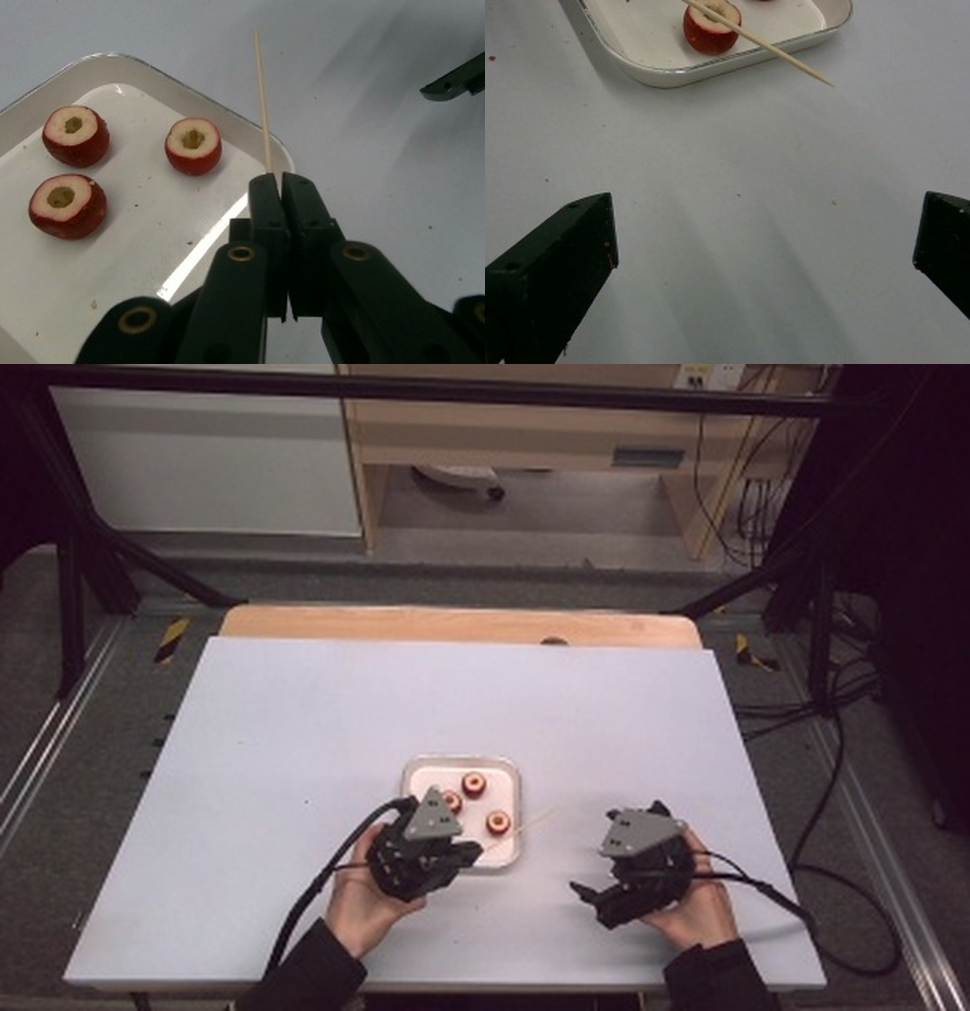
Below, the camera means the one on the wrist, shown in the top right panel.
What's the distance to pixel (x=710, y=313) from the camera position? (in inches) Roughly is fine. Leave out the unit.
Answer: 5
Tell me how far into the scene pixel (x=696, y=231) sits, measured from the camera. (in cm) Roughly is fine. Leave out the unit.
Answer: 14
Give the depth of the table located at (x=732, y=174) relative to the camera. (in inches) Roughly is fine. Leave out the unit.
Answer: 6
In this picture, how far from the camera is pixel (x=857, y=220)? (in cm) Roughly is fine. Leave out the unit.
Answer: 15
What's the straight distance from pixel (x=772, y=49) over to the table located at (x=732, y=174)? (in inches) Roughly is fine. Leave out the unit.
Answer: 3
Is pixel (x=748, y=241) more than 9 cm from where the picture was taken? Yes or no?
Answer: Yes.
